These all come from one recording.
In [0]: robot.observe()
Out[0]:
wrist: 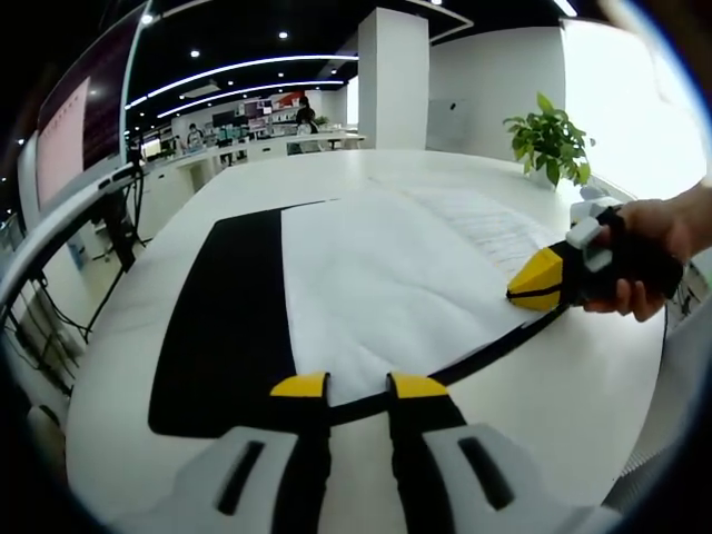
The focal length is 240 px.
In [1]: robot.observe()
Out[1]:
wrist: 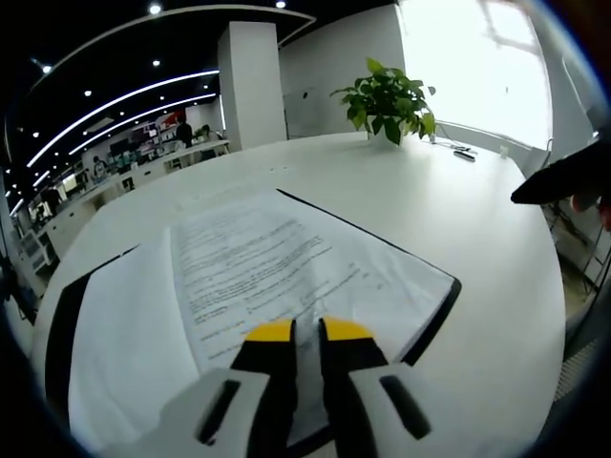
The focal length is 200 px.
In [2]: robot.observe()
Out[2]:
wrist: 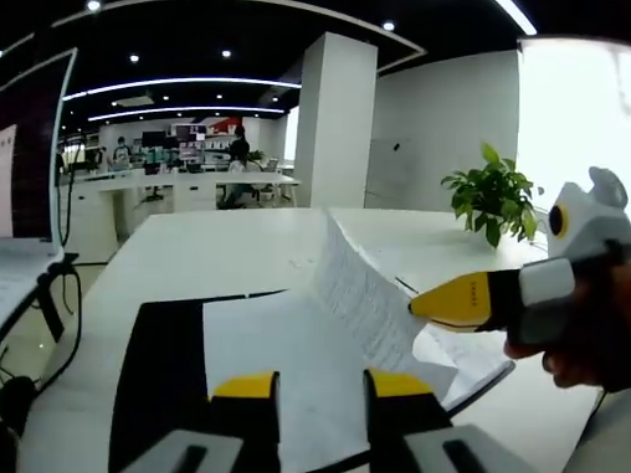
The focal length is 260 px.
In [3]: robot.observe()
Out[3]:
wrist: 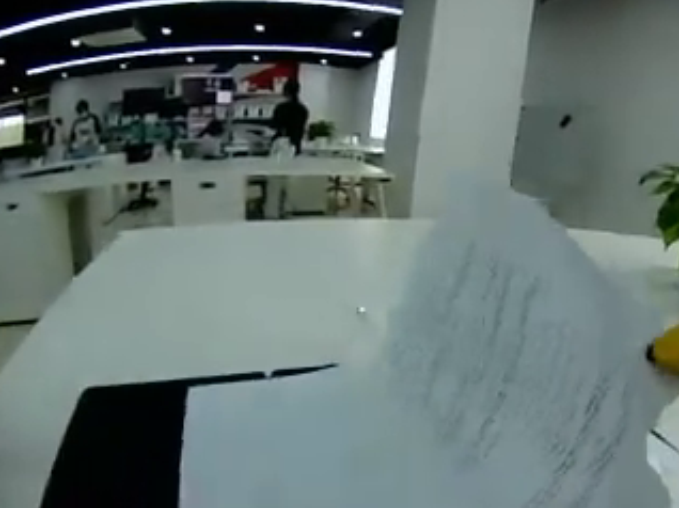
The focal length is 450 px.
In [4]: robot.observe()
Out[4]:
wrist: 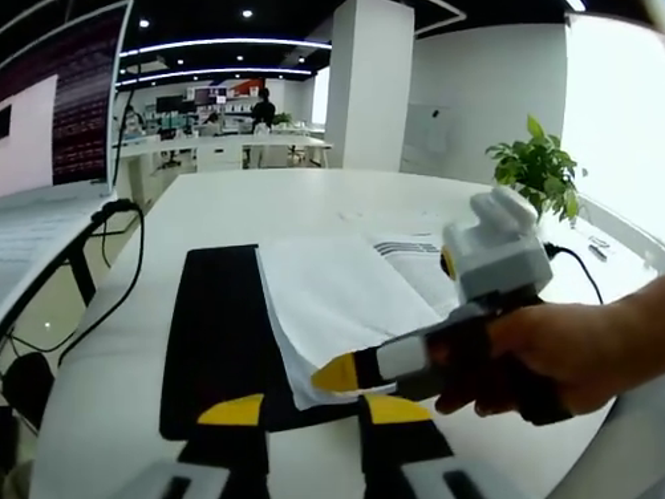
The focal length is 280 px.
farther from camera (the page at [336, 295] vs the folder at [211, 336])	The page
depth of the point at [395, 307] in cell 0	0.165 meters
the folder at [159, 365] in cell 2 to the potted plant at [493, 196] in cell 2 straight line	1.005 meters
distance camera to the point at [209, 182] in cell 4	0.825 meters
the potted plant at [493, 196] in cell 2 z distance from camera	0.757 meters
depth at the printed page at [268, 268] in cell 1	0.163 meters
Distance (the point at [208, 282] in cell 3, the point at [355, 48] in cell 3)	6.698 meters
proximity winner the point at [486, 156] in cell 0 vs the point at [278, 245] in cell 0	The point at [278, 245] in cell 0
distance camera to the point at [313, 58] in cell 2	2.710 meters
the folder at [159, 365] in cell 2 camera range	0.242 meters
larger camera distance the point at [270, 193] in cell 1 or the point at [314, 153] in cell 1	The point at [314, 153] in cell 1
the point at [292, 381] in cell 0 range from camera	0.098 meters
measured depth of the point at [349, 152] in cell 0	0.858 meters
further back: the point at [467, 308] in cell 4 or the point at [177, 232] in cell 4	The point at [177, 232] in cell 4
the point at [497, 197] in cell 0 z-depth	0.423 meters
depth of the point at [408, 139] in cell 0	2.614 meters
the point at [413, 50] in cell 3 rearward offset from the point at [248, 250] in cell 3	2.054 meters
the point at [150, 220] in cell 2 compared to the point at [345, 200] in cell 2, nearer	The point at [150, 220] in cell 2
